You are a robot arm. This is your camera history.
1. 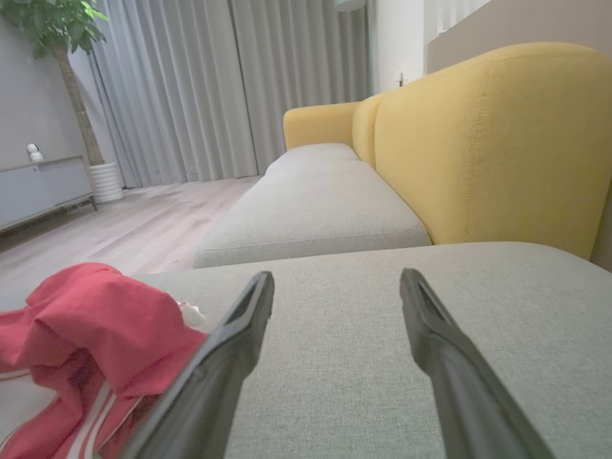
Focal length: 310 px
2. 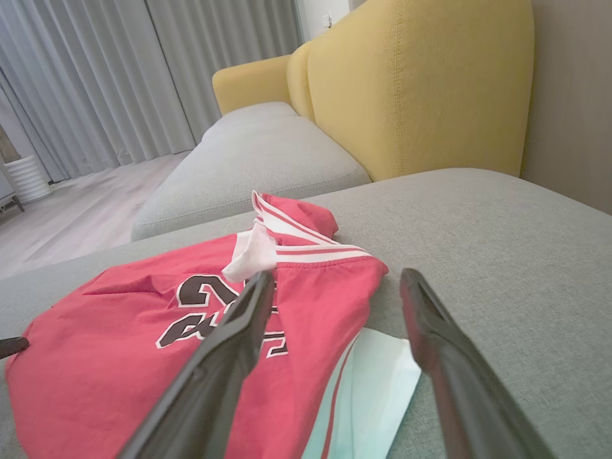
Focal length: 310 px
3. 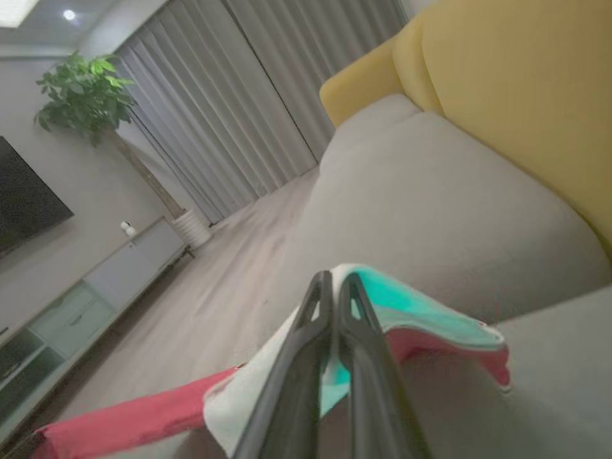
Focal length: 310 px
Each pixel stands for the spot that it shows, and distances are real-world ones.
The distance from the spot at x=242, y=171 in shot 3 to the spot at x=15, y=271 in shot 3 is 235 cm.
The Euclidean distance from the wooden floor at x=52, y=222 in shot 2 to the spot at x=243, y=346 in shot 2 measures 274 cm.
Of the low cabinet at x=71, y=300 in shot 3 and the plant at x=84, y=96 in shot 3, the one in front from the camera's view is the low cabinet.
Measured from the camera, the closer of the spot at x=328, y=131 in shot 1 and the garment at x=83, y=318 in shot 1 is the garment at x=83, y=318 in shot 1.
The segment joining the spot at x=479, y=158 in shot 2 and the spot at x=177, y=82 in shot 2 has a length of 366 cm.
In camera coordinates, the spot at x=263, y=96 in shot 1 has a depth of 375 cm.
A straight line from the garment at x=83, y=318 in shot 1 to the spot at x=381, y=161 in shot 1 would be 142 cm long.
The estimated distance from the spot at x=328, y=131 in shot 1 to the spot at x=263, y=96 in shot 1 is 125 cm.
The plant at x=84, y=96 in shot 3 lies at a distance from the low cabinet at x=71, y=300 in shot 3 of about 190 cm.
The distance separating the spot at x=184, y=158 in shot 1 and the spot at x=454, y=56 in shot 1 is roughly 339 cm.
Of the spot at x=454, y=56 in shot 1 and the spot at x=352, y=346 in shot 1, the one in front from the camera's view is the spot at x=352, y=346 in shot 1.
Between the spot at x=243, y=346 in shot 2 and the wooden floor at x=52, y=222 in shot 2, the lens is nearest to the spot at x=243, y=346 in shot 2.
